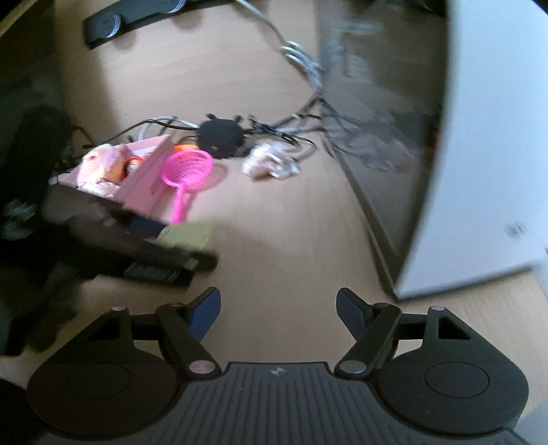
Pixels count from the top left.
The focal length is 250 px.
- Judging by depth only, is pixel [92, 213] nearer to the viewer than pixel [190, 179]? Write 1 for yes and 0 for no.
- 1
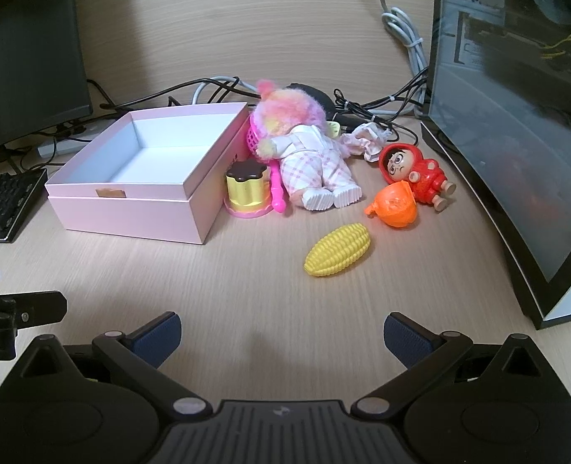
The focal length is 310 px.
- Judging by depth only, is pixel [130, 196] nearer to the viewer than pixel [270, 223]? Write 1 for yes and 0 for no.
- 1
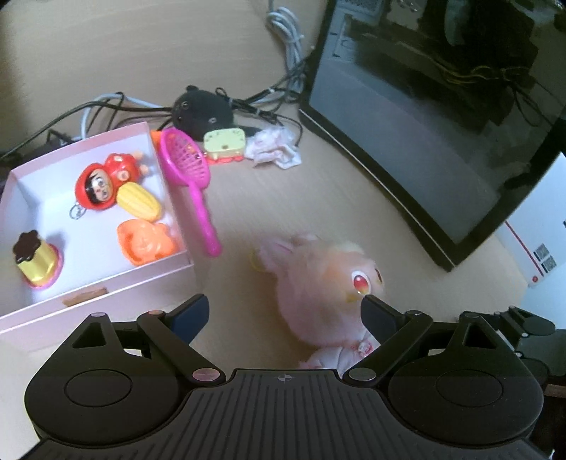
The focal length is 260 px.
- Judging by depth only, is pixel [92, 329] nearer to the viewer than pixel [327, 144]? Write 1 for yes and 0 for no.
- 1
